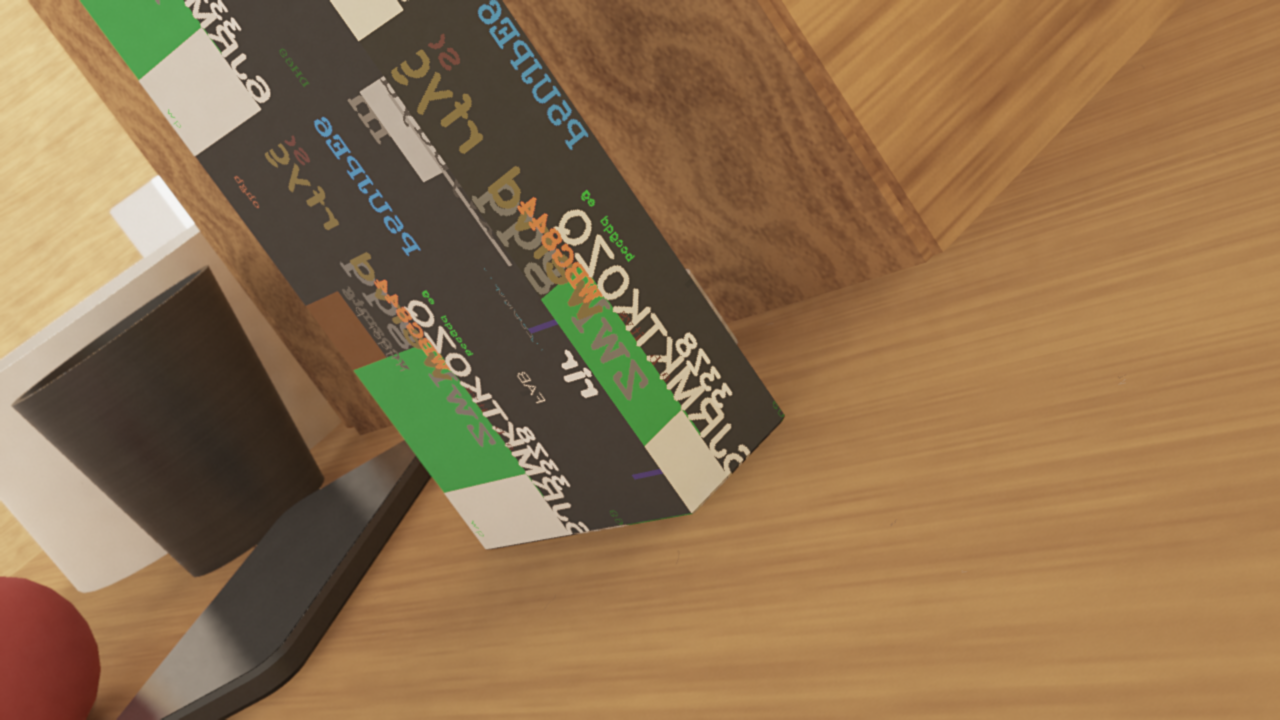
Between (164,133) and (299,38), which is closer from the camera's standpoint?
(299,38)

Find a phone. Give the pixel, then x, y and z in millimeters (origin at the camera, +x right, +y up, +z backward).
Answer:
[283,595], at (-99, -65, -513)

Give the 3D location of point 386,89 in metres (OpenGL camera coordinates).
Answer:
(-0.050, 0.054, -0.367)

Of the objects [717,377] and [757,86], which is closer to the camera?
[717,377]

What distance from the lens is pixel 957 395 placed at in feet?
1.172

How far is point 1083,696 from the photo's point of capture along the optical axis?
0.778 ft

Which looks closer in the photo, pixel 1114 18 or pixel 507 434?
pixel 507 434

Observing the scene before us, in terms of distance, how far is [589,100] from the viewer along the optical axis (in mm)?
493

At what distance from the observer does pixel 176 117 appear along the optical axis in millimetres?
428

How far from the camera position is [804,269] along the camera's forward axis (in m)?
0.478

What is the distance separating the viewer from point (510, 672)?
37.4cm

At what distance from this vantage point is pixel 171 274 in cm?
71.8

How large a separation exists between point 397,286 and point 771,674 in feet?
0.492

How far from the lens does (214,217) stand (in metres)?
0.671

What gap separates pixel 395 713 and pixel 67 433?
0.274 m

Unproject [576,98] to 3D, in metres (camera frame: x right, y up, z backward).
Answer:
(-0.017, 0.070, -0.496)

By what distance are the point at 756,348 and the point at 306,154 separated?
131mm

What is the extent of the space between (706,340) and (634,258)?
24 mm
